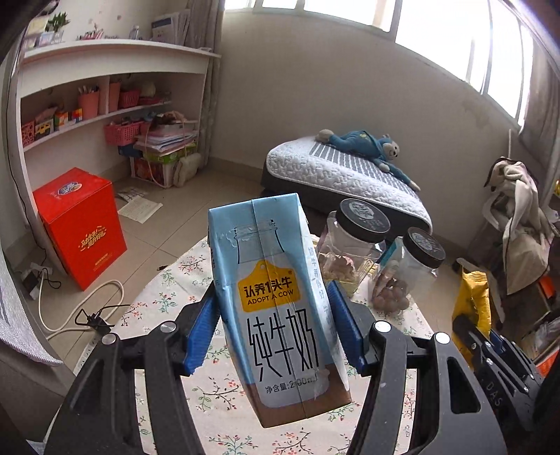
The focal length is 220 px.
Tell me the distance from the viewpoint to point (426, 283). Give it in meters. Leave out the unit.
0.313

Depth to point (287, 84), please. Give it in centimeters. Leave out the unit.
95.1

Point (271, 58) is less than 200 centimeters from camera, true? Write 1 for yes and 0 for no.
1

